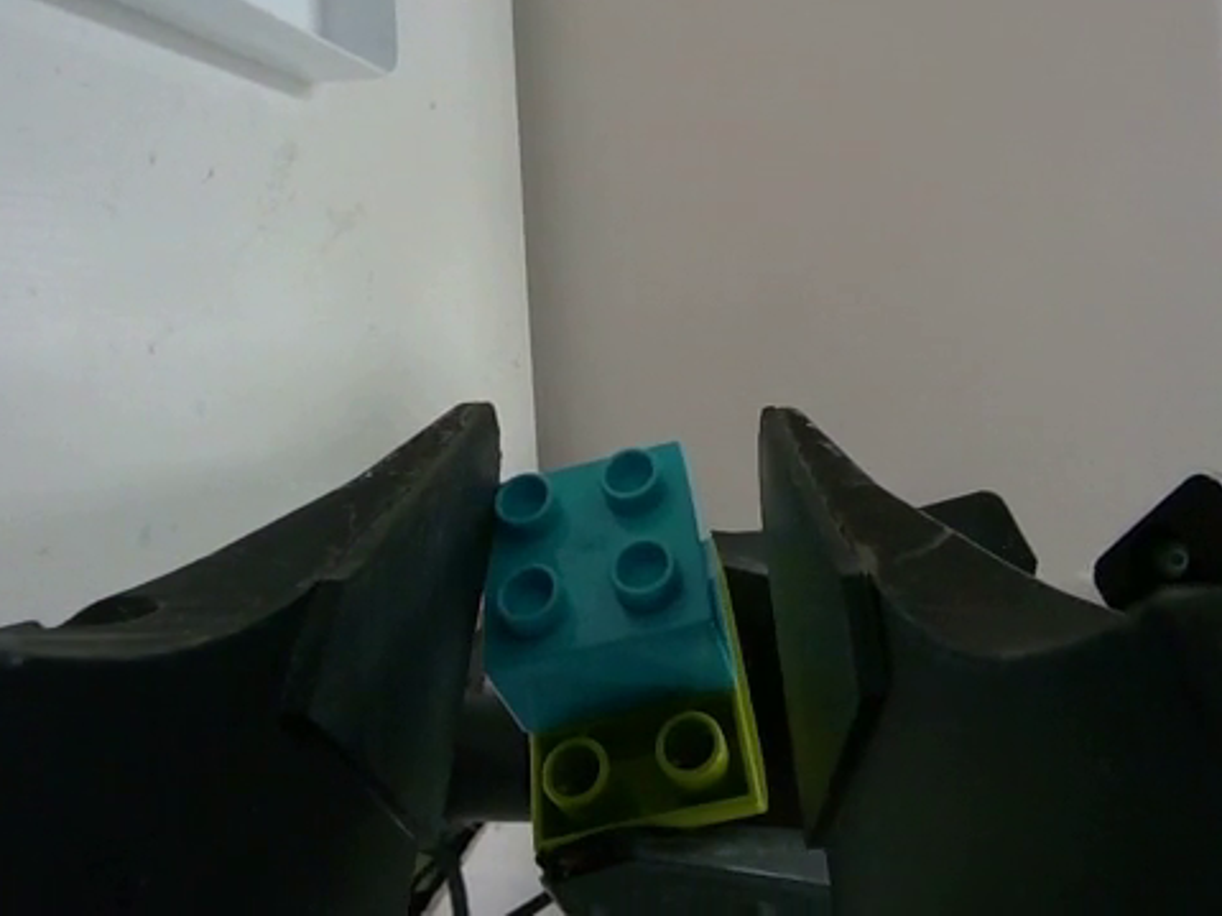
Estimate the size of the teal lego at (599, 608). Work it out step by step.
Actual span ~ 3.6 cm
Opposite edges: (568, 468), (622, 710)
Span in pixels = sqrt((622 - 568)**2 + (710 - 468)**2) = 248 px
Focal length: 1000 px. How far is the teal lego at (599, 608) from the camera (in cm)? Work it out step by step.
Depth = focal length * actual span / span in pixels = 1000 * 3.6 / 248 = 14.5 cm
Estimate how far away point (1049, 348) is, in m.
0.774
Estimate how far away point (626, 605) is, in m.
0.134
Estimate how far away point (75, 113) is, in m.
0.294
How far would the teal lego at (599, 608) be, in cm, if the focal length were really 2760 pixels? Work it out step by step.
Depth = focal length * actual span / span in pixels = 2760 * 3.6 / 248 = 40.1 cm
